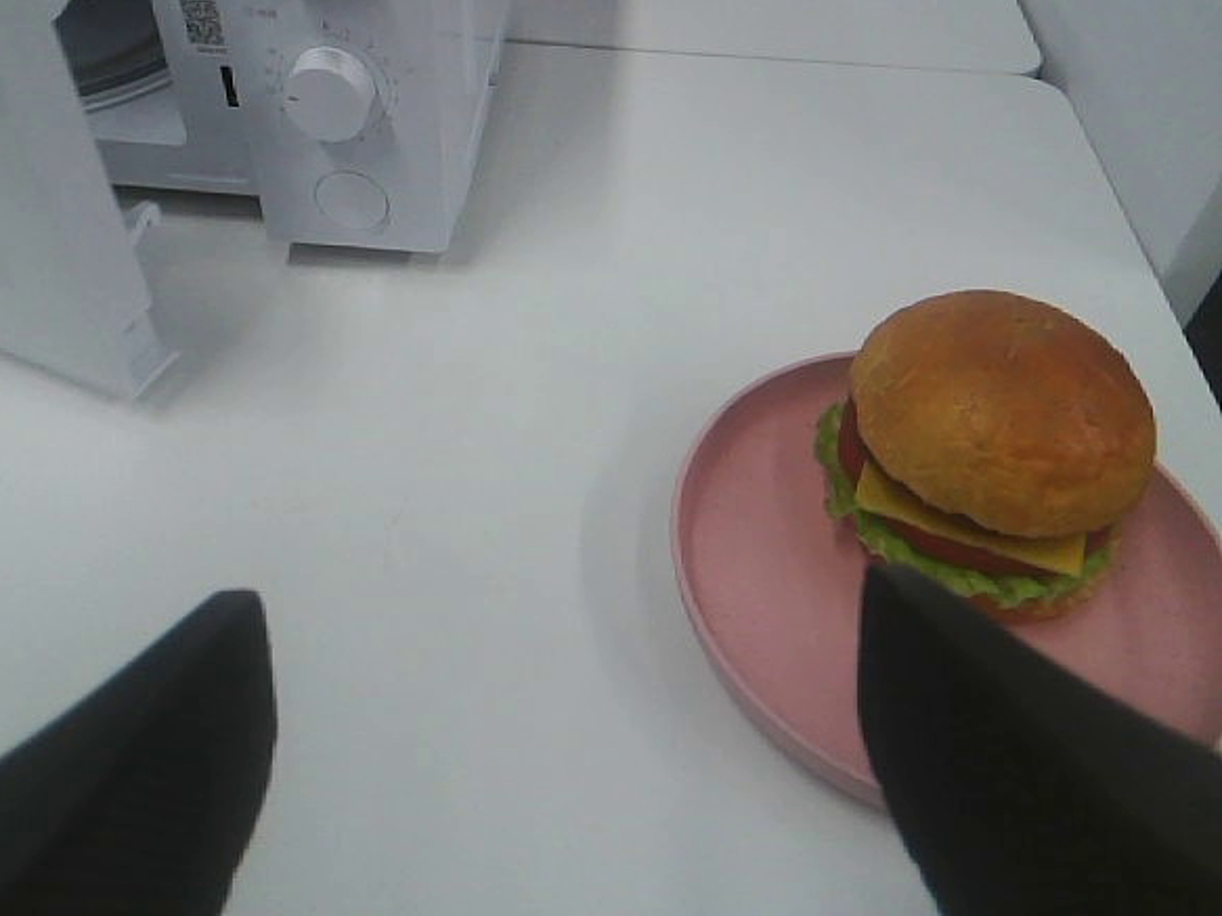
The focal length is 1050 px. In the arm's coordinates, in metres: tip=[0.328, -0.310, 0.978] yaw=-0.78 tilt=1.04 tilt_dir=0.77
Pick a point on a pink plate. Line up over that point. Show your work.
Pink plate: at (761, 537)
Going straight down, the gripper lands: below the picture
Gap right in the picture: about 0.095 m
Gap up in the picture: about 0.171 m
Picture right, in the arm's axes = (cos(yaw), sin(yaw)) = (cos(-0.78), sin(-0.78)) = (0.711, -0.703)
Picture up, in the arm's axes = (-sin(yaw), cos(yaw)) = (0.703, 0.711)
Move = gap right * picture right + gap up * picture up = 0.095 * (0.711, -0.703) + 0.171 * (0.703, 0.711) = (0.188, 0.055) m
New position = tip + move = (0.328, -0.310) + (0.188, 0.055) = (0.516, -0.255) m
Length of the move = sqrt(0.188^2 + 0.055^2) = 0.196 m
Lined up to begin with (within 0.02 m)? 0.196 >= 0.02, so no
